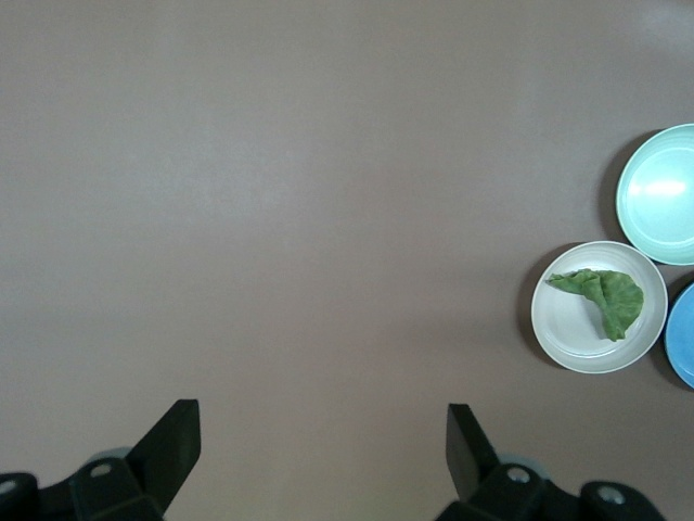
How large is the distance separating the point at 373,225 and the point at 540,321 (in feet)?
0.95

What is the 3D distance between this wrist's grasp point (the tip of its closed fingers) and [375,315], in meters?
0.48

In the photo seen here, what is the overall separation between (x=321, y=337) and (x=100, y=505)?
1.855ft

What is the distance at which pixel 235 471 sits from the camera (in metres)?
0.68

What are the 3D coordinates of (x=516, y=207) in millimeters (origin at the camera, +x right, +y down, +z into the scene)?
(247, -85, 622)

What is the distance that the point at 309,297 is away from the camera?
0.64 meters

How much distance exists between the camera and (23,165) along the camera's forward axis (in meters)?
0.63

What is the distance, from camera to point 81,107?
0.62 metres

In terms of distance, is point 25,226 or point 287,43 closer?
point 287,43

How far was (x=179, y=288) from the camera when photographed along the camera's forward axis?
0.65m

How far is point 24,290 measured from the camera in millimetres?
653

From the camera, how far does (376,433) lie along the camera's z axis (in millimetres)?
667

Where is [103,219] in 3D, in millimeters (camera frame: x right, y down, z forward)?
(-377, -69, 637)

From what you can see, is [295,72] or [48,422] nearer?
[295,72]

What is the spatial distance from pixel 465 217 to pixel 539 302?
16.7cm

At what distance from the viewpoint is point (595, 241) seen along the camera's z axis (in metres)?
0.60

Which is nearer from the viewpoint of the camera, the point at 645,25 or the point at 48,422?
the point at 645,25

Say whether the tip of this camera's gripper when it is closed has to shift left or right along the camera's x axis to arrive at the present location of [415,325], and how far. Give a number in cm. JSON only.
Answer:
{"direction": "right", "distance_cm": 11.1}

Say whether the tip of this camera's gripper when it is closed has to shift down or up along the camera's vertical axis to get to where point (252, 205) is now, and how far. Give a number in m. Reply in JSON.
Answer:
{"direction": "up", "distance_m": 0.151}

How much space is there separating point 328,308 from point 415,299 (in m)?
0.14

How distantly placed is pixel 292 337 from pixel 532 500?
1.886 feet

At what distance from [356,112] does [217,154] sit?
0.703ft

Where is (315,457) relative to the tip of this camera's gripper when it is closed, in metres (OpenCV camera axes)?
(-0.047, 0.247, 0.510)

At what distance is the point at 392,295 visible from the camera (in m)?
0.64

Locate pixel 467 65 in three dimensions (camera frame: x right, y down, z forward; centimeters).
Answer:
(16.9, -28.6, 60.0)
